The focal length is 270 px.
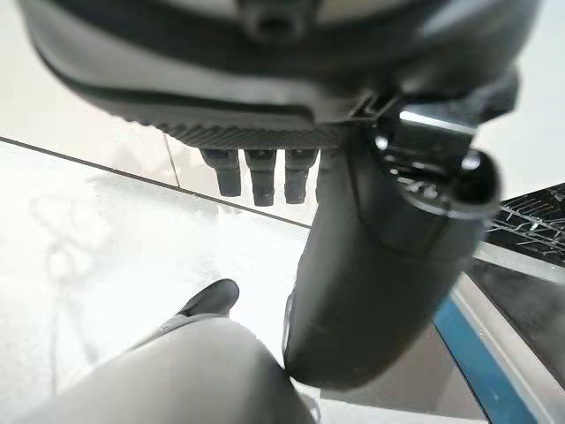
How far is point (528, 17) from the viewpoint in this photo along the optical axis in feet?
0.199

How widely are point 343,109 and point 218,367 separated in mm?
104

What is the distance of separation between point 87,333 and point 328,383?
625 millimetres

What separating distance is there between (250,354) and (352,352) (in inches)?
2.41

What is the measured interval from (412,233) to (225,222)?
1.995 feet

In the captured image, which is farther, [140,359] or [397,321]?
[140,359]

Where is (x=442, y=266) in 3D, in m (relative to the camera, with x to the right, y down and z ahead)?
(0.028, 0.008, 0.051)

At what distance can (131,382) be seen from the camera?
11.3 centimetres

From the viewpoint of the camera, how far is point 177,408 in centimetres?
8.8

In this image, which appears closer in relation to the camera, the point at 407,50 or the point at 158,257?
the point at 407,50

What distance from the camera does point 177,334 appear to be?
128 mm

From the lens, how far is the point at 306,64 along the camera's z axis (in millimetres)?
42

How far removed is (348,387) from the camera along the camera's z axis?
0.260 feet

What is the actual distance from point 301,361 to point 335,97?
0.070 m

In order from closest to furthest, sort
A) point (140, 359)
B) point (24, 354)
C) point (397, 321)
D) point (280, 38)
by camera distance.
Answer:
point (280, 38) → point (397, 321) → point (140, 359) → point (24, 354)

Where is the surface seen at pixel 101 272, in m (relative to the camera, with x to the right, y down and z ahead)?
(-0.393, 0.097, 0.547)

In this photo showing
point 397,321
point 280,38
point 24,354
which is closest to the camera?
point 280,38

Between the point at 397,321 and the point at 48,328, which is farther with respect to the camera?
the point at 48,328

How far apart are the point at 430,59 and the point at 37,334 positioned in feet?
2.363

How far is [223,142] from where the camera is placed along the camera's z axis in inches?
2.73

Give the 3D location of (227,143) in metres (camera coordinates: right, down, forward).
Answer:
(-0.018, -0.021, 0.070)

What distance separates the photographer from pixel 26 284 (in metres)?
0.511

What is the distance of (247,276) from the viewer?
24.37 inches
